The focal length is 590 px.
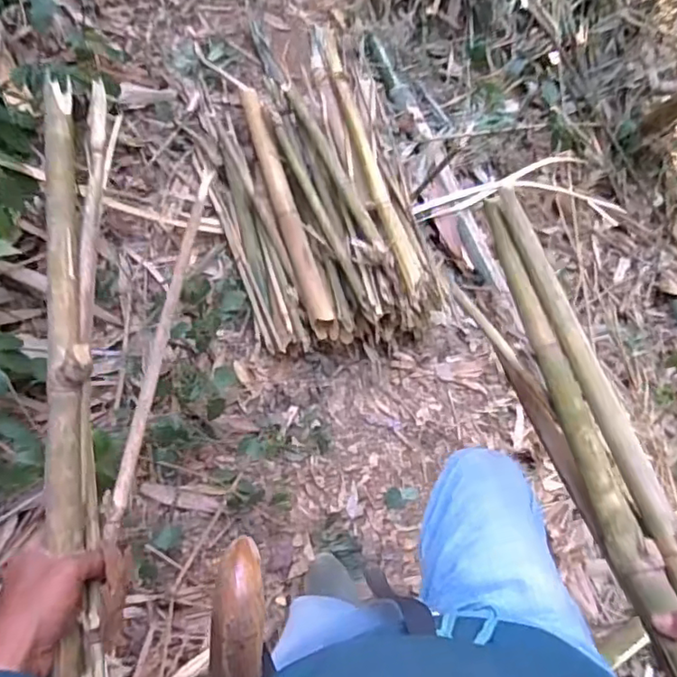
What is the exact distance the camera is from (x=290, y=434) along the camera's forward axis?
1.315 m

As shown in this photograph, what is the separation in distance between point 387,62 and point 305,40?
0.866 ft

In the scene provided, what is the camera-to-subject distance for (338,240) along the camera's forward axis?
4.437ft

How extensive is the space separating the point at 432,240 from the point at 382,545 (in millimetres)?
861

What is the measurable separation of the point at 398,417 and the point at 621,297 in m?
1.106

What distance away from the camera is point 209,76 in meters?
1.633

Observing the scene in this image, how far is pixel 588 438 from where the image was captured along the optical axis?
23.28 inches

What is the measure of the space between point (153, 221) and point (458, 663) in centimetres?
125.9

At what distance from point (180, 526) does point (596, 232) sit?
1.709 meters

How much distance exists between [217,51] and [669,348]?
172.2 centimetres

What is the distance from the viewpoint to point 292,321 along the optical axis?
1367mm

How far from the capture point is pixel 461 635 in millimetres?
454

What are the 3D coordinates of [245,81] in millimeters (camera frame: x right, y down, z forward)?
(-262, -721, 1650)

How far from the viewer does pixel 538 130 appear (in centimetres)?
214.4

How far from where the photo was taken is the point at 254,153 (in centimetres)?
150.4

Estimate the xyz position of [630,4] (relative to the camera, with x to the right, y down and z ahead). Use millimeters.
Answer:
(1160, -1325, 2335)

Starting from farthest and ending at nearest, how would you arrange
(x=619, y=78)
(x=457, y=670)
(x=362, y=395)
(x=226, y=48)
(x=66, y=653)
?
(x=619, y=78), (x=226, y=48), (x=362, y=395), (x=66, y=653), (x=457, y=670)

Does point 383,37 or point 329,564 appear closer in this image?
point 329,564

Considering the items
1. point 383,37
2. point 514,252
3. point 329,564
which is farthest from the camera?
point 383,37

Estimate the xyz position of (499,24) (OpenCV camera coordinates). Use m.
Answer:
(0.571, -1.112, 2.083)

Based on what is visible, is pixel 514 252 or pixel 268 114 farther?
pixel 268 114

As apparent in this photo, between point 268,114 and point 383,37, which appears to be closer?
point 268,114

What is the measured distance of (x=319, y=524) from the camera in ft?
4.178
